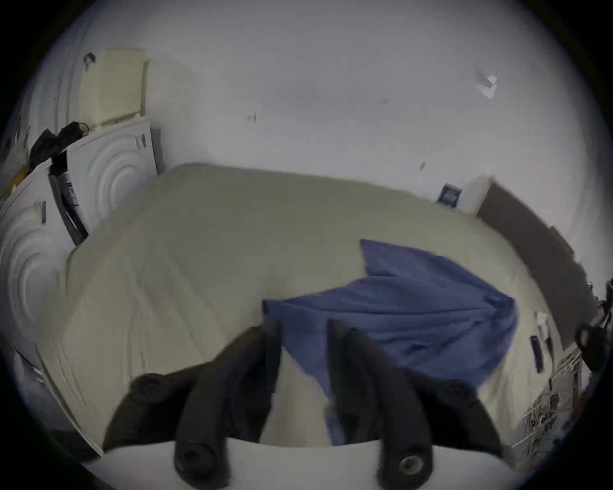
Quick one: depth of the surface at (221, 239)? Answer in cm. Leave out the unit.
39.5

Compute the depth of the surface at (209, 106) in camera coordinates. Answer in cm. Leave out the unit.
67.3

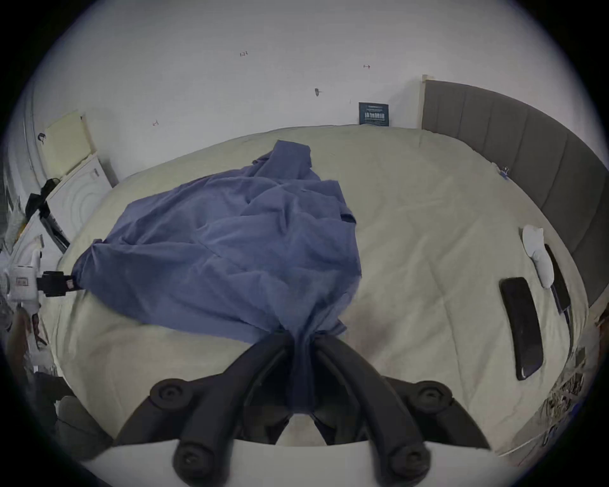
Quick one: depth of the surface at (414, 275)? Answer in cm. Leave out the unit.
18.2

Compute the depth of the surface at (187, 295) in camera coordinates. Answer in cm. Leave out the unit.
16.6

